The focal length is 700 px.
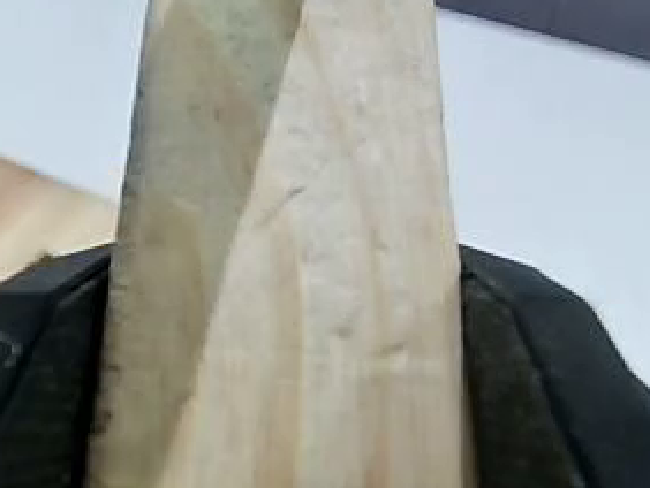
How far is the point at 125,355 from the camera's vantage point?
7.8 cm

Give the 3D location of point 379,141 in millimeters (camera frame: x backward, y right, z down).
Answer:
(-90, 7, -13)

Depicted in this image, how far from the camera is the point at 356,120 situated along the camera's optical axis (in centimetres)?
9.0

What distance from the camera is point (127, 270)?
0.081 metres

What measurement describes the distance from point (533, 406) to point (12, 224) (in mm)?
184

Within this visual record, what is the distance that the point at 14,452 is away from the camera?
0.197 feet

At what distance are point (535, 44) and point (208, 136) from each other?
1.267 ft

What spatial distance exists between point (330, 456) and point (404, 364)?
0.52 inches

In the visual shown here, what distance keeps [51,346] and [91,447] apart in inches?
0.54

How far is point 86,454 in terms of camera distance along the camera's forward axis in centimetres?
7.6

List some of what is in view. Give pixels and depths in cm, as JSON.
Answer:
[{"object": "leg", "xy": [286, 84], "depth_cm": 9.1}]

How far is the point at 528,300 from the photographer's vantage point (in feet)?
0.254

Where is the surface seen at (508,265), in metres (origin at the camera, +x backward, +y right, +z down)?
(-0.087, 0.022, 0.003)

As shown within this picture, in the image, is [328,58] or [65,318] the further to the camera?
[328,58]

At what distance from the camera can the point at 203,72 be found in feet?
0.296

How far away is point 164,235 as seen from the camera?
83 millimetres
